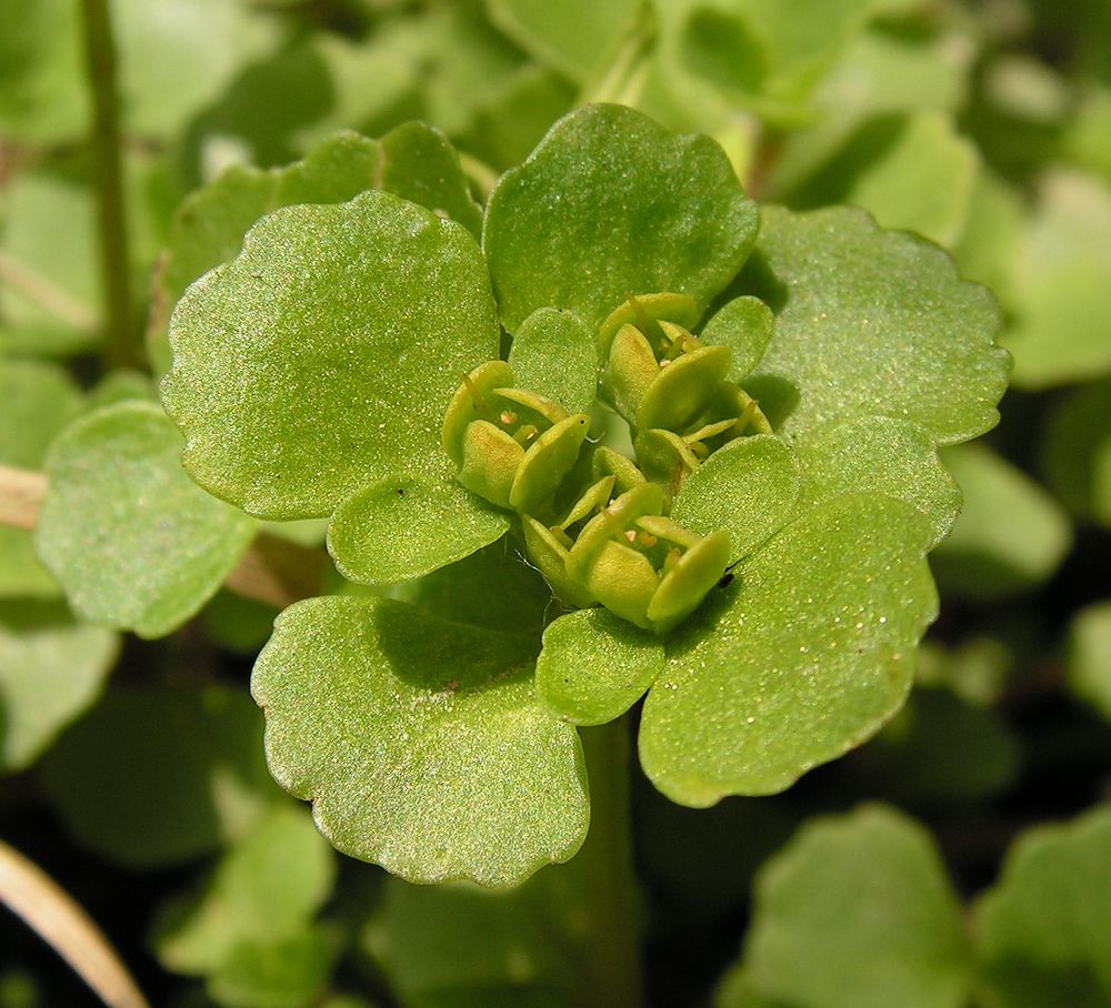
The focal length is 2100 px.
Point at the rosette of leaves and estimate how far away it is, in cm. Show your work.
Location: (463, 632)
Endpoints: (277, 625), (1003, 359)
Span in the image = √((1003 − 277)² + (625 − 359)²) = 773 px
True span ≈ 3.1 cm
Distance = focal length × true span ÷ span in the image = 2100 × 3.1 ÷ 773 = 8.4 cm
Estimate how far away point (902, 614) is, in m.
0.078
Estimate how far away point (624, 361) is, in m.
0.087
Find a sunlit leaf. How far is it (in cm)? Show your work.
Location: (419, 741)
Endpoints: (272, 641), (576, 847)
Span in the image = √((576 − 272)² + (847 − 641)²) = 367 px
True span ≈ 1.5 cm
Distance = focal length × true span ÷ span in the image = 2100 × 1.5 ÷ 367 = 8.6 cm
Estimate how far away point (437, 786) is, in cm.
8.3
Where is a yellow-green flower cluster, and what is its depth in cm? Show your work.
Location: (600, 484)
Endpoints: (590, 604), (630, 298)
Span in the image = √((630 − 590)² + (604 − 298)²) = 309 px
True span ≈ 1.3 cm
Distance = focal length × true span ÷ span in the image = 2100 × 1.3 ÷ 309 = 8.8 cm
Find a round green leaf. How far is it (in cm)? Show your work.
Location: (326, 352)
Endpoints: (192, 475), (462, 229)
Span in the image = √((462 − 192)² + (475 − 229)²) = 365 px
True span ≈ 1.5 cm
Distance = focal length × true span ÷ span in the image = 2100 × 1.5 ÷ 365 = 8.6 cm
